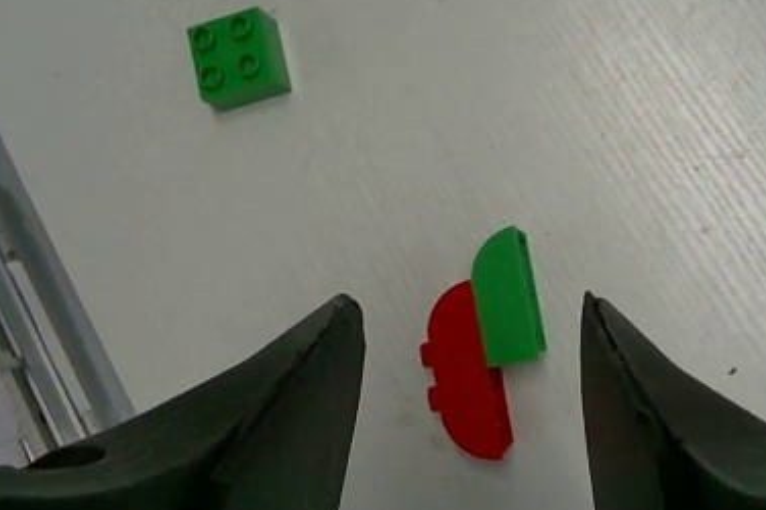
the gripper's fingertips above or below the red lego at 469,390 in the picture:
above
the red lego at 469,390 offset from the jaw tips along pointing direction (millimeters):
51
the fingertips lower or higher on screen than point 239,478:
higher
